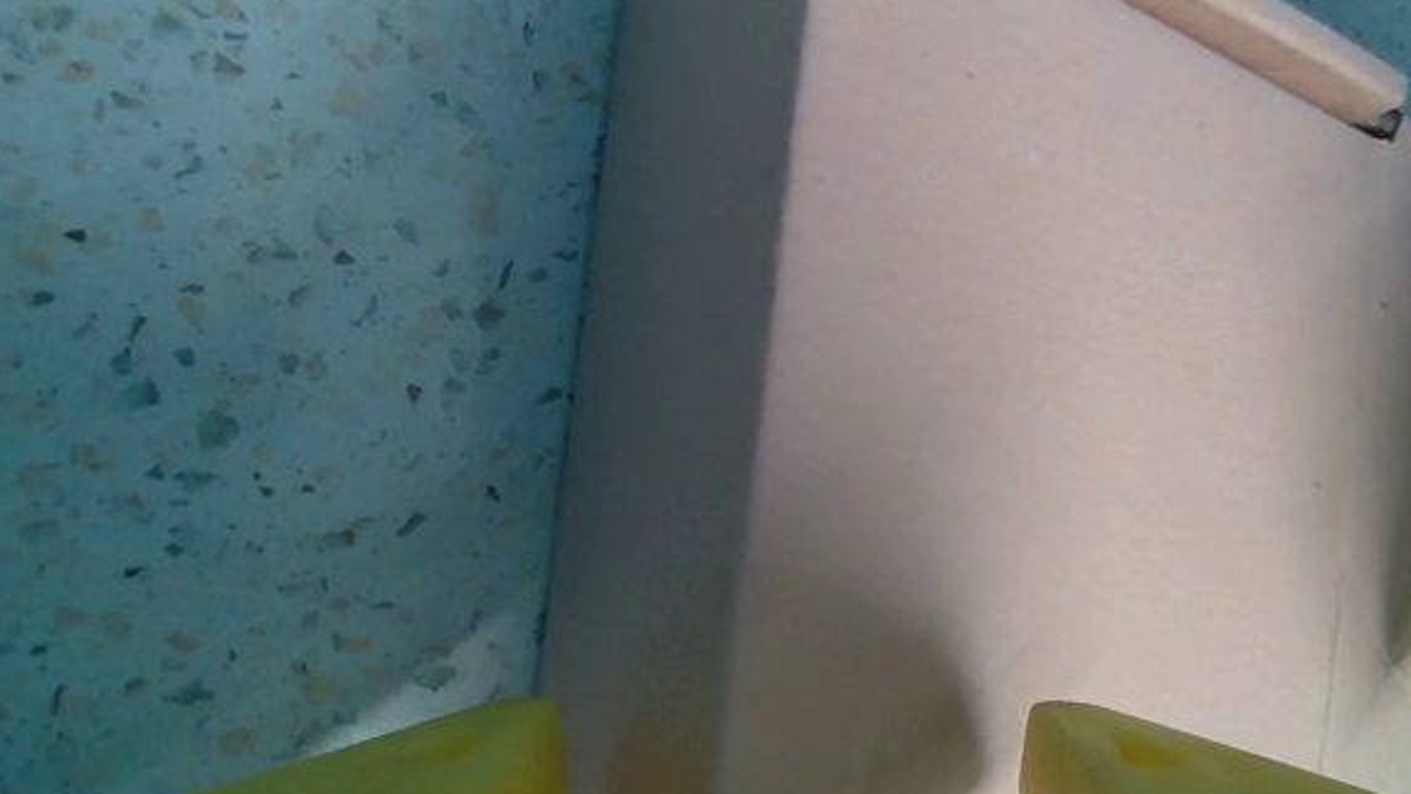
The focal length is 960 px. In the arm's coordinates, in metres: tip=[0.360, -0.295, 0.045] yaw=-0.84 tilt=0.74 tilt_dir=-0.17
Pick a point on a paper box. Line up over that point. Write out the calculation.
Paper box: pixel (1039, 292)
Where the gripper would land: (792, 748)
Offset right in the image ≈ 0.023 m
Offset up in the image ≈ 0.044 m
Image right, in the arm's axes = (cos(yaw), sin(yaw)) = (cos(-0.84), sin(-0.84)) = (0.667, -0.745)
Image up, in the arm's axes = (-sin(yaw), cos(yaw)) = (0.745, 0.667)
Move = offset right × image right + offset up × image up = 0.023 × (0.667, -0.745) + 0.044 × (0.745, 0.667) = (0.048, 0.012) m
Goal = tip + move = (0.360, -0.295) + (0.048, 0.012) = (0.408, -0.283) m
Length of the move = √(0.048² + 0.012²) = 0.049 m
Lined up before moving (within 0.02 m)? 0.049 ≥ 0.02, so no
